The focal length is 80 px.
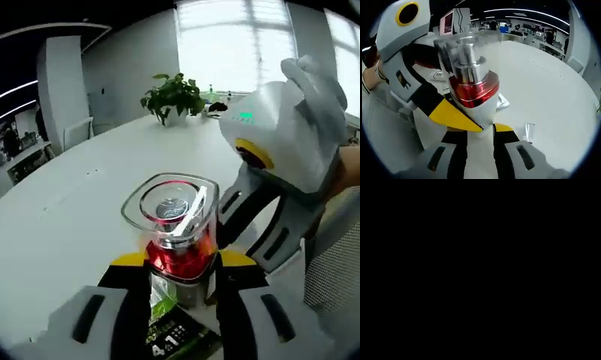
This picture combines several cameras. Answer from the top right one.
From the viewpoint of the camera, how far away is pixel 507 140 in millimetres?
66

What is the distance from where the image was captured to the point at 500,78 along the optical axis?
0.897 ft

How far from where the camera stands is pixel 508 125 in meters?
0.152

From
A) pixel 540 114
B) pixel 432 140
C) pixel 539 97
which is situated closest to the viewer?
pixel 432 140

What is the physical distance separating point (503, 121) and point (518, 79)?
16.9cm

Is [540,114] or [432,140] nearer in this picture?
[432,140]

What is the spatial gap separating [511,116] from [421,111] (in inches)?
9.92

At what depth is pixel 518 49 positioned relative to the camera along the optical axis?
1.859ft

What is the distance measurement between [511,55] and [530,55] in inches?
6.92

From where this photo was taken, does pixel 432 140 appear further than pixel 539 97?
No

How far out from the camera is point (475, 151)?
0.383 ft

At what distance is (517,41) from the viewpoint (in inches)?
85.69

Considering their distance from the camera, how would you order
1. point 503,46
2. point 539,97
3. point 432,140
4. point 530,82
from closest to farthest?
point 432,140
point 539,97
point 530,82
point 503,46

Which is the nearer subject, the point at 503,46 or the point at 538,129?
the point at 538,129

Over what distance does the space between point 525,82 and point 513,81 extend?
46 mm

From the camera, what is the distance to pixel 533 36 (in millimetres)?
1219

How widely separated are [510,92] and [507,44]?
0.664 m

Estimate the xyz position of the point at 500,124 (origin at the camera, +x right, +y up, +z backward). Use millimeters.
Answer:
(26, -47, -96)

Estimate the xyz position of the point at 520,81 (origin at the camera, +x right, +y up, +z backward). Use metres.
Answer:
(0.140, 0.029, -0.255)

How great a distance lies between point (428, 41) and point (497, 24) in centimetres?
496.0

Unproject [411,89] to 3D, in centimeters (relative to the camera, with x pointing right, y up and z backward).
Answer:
(-5.9, 0.0, -4.8)

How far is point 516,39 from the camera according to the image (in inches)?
85.20

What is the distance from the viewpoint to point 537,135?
0.400 ft
